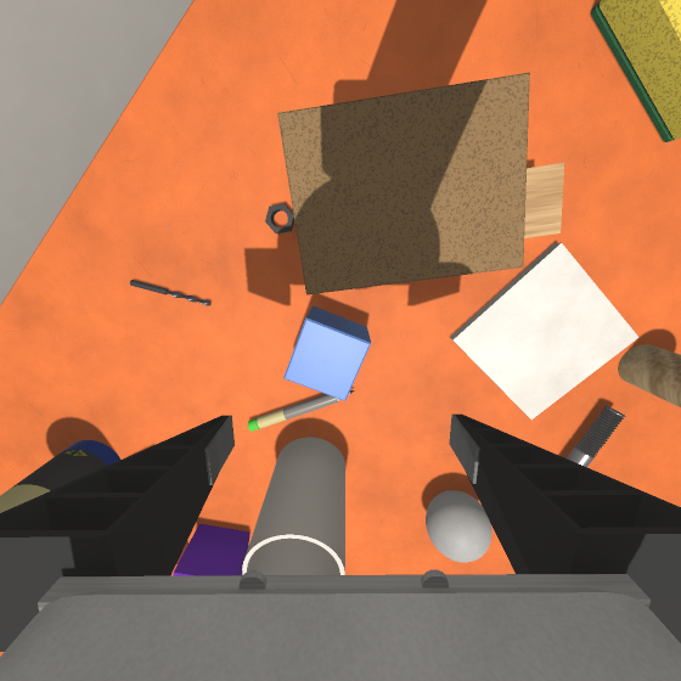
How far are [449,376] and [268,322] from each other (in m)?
0.17

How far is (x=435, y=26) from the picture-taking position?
0.21 meters

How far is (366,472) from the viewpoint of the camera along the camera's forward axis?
30.7cm

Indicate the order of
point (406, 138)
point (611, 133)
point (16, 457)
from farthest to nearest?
point (16, 457) → point (611, 133) → point (406, 138)

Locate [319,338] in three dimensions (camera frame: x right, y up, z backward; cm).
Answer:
(-1.5, 0.1, -21.8)

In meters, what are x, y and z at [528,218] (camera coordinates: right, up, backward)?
(0.120, 0.078, -0.200)

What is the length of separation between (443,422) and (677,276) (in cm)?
21.8

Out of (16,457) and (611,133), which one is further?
(16,457)

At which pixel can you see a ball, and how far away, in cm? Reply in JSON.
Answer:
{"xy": [459, 525], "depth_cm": 26.3}

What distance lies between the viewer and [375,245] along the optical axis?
156 millimetres

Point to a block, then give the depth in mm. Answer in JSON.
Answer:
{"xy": [328, 353], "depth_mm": 221}

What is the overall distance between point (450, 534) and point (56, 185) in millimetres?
828

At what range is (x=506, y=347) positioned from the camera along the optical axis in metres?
0.26

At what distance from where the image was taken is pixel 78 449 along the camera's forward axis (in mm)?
289

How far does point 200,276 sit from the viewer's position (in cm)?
25.6

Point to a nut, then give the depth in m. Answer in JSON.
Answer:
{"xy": [271, 215], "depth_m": 0.234}

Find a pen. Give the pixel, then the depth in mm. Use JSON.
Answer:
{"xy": [292, 411], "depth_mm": 278}

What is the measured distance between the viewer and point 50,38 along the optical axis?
41.2 centimetres

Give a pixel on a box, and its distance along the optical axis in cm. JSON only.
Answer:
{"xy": [410, 184], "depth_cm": 14.8}

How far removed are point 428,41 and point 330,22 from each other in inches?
2.63

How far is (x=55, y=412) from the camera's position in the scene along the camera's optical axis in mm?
295

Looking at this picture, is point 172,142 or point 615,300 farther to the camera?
point 615,300

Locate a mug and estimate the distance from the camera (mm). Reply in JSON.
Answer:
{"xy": [302, 513], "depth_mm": 212}
